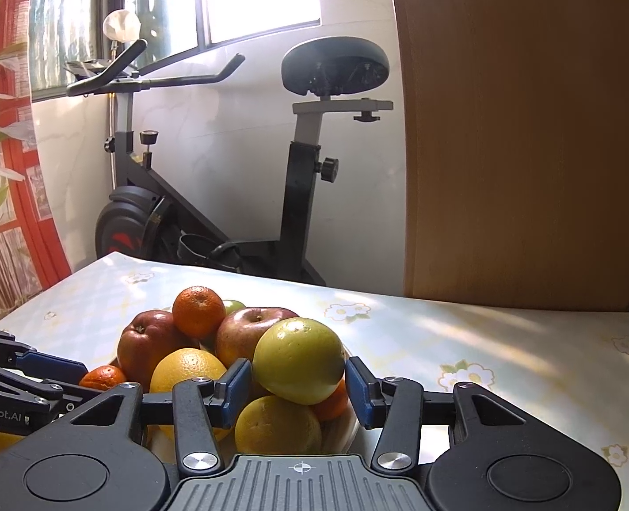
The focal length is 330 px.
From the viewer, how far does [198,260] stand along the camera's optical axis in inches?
24.33

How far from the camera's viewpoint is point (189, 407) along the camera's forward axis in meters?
0.074

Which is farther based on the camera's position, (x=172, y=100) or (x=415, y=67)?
(x=172, y=100)

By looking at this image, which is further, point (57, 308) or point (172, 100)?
point (172, 100)

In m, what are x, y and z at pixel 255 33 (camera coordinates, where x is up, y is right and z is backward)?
(0.819, -0.201, -0.993)

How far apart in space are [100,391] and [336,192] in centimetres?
90.3

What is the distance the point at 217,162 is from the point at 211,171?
45mm

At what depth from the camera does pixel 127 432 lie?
0.187 ft

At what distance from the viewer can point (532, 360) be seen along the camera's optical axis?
22.3cm

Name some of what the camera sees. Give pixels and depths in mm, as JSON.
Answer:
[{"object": "top green fruit", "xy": [299, 360], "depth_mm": 126}, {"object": "exercise bike", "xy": [299, 199], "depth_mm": 723}]

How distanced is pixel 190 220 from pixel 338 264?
1.599 ft

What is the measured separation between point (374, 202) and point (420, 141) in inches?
26.21

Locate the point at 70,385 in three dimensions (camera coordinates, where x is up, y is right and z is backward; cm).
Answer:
(-7.1, -13.8, -13.9)

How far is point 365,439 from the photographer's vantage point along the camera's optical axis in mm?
178

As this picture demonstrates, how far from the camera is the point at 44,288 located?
65.7 cm

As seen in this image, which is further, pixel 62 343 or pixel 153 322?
pixel 62 343

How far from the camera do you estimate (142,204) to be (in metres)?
0.871

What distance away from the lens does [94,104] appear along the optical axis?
1.032 meters
